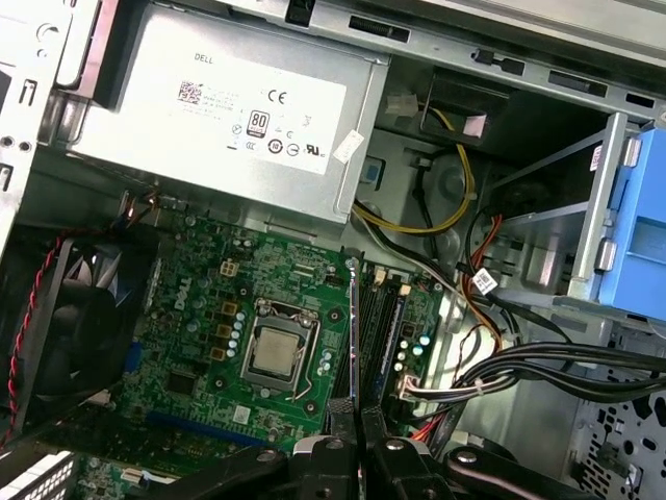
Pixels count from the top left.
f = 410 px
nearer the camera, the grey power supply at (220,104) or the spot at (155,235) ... grey power supply at (220,104)
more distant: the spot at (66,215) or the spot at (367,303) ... spot at (367,303)
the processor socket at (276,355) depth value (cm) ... 32.0
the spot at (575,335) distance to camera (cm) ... 29.0
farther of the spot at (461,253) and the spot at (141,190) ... spot at (461,253)
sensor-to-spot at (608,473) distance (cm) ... 30.9
